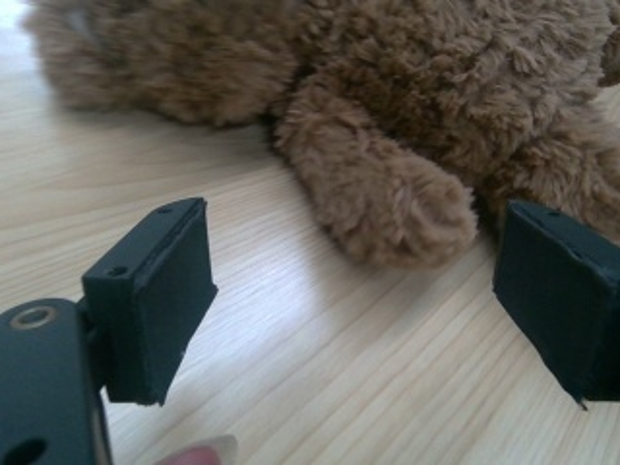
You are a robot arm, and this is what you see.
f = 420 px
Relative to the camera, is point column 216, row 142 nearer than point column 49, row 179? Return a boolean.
False
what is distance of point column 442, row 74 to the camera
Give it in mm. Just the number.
174
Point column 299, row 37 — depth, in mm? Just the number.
184
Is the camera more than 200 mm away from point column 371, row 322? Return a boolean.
False
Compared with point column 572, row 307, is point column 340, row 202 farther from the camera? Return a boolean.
True
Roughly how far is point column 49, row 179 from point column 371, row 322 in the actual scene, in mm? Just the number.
143
